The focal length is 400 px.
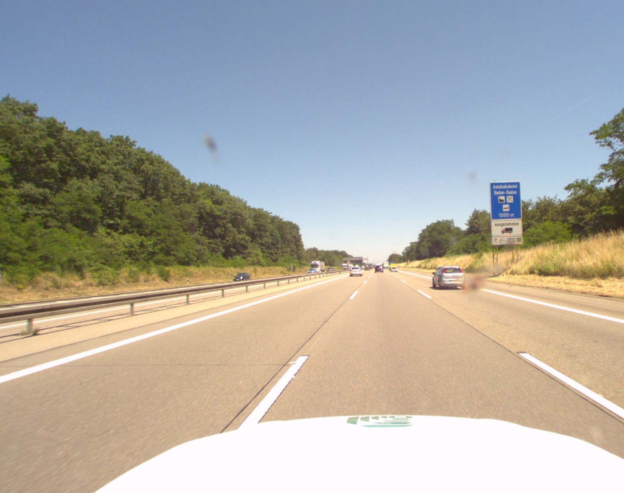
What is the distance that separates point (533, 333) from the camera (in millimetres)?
8101

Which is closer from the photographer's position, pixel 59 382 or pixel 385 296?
pixel 59 382

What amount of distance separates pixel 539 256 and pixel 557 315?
23.7 meters

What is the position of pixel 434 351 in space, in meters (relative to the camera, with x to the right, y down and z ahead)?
(2.19, 1.82, 6.81)

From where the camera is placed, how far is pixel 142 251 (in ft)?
232

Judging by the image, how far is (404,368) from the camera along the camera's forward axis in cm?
576

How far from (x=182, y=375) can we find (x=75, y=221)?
66008mm

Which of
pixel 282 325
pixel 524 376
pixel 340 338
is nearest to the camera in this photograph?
pixel 524 376

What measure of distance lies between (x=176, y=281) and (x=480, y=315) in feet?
179

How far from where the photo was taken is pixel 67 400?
17.1 ft

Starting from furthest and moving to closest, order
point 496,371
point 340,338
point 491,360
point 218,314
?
point 218,314, point 340,338, point 491,360, point 496,371

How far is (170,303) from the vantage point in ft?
64.9

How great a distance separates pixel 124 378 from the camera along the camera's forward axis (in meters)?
6.06

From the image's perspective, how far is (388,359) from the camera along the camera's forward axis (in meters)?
6.32

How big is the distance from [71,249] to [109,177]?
97.5 ft

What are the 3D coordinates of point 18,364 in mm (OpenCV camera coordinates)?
(-4633, 1911, 7316)

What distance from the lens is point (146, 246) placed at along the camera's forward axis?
59.0m

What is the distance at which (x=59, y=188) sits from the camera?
62.9m

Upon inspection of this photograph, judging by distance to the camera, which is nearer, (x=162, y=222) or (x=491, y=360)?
(x=491, y=360)

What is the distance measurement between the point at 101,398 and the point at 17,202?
50.1 m

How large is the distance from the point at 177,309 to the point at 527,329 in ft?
41.2

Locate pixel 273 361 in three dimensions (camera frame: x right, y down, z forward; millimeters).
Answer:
(-554, 1827, 6571)

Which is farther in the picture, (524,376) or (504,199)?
(504,199)
